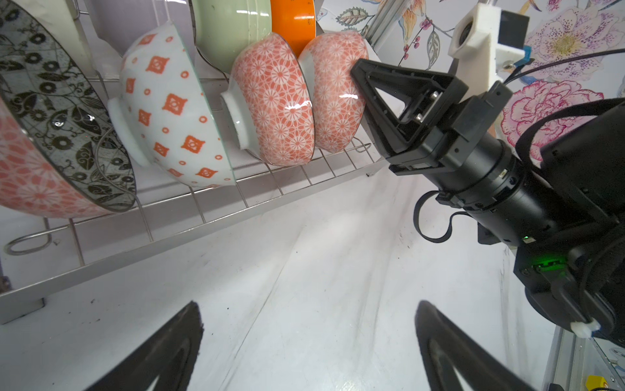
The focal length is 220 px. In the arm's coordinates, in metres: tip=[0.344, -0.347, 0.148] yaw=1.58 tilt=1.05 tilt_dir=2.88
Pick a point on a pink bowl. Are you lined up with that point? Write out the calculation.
Pink bowl: at (330, 53)
Going straight down, the gripper lands at: (244, 322)
Offset right in the image ≈ 0.023 m
Offset up in the image ≈ 0.195 m
Image right, in the arm's axes = (cos(yaw), sin(yaw)) = (cos(1.58), sin(1.58)) = (-0.009, 1.000)
Image up, in the arm's axes = (-sin(yaw), cos(yaw)) = (-1.000, -0.009)
Move = offset right × image right + offset up × image up = 0.023 × (-0.009, 1.000) + 0.195 × (-1.000, -0.009) = (-0.195, 0.021) m
Goal = tip + move = (0.344, -0.347) + (-0.195, 0.021) = (0.149, -0.326) m
Length of the move = √((-0.195)² + 0.021²) = 0.196 m
Lined up (within 0.02 m)? 0.196 ≥ 0.02, so no
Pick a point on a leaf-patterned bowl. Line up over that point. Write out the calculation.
Leaf-patterned bowl: at (57, 109)
Going straight down, the gripper lands at: (244, 322)
Offset right in the image ≈ -0.164 m
Offset up in the image ≈ 0.129 m
Image right, in the arm's axes = (cos(yaw), sin(yaw)) = (cos(1.58), sin(1.58)) = (-0.009, 1.000)
Image up, in the arm's axes = (-sin(yaw), cos(yaw)) = (-1.000, -0.009)
Move = offset right × image right + offset up × image up = -0.164 × (-0.009, 1.000) + 0.129 × (-1.000, -0.009) = (-0.128, -0.165) m
Goal = tip + move = (0.344, -0.347) + (-0.128, -0.165) = (0.216, -0.512) m
Length of the move = √((-0.128)² + (-0.165)²) = 0.209 m
Lined up to begin with (within 0.02 m)? 0.209 ≥ 0.02, so no
